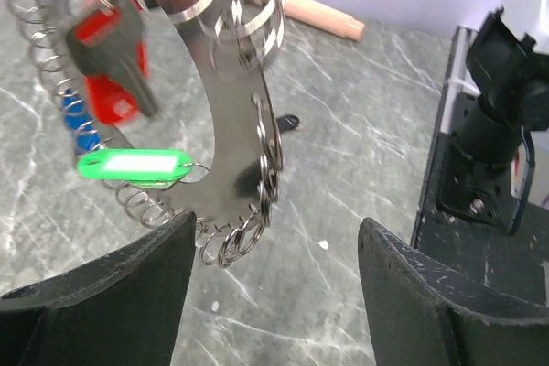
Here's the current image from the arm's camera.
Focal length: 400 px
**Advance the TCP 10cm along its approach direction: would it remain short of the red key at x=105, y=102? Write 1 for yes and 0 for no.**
0

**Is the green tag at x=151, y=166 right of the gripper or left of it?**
Left, I think.

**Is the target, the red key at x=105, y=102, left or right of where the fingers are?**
Hmm, left.

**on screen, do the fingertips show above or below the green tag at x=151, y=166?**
In the image, the fingertips are below the green tag at x=151, y=166.

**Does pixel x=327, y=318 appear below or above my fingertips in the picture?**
Pixel x=327, y=318 appears below the fingertips in the picture.

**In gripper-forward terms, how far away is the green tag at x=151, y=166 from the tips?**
Looks like 0.032m.

